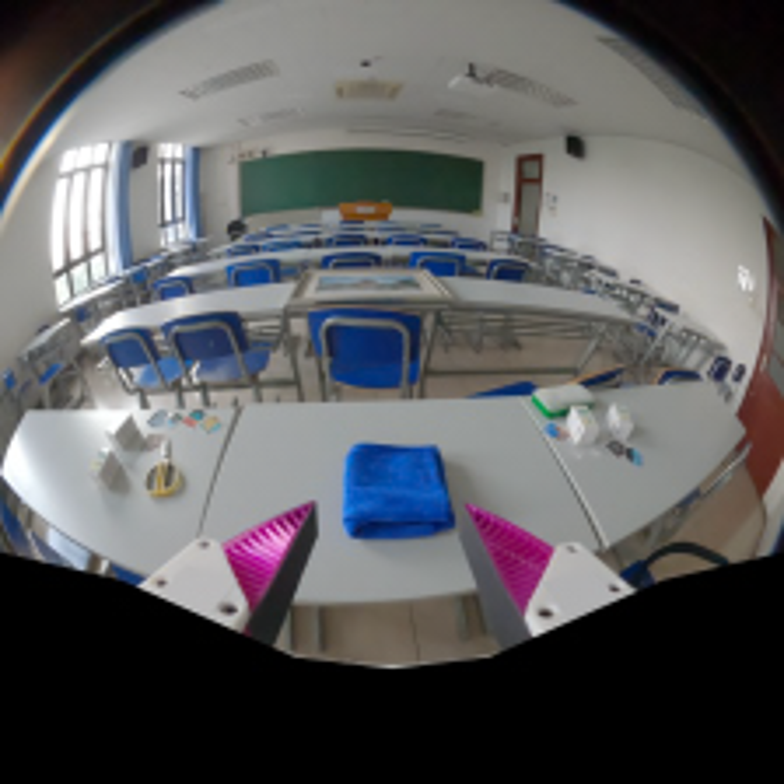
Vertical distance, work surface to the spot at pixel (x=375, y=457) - 3 cm
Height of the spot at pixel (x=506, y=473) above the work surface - 0 cm
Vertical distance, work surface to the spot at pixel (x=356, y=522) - 3 cm
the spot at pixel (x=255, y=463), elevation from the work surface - 0 cm
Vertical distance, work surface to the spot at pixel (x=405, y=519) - 3 cm
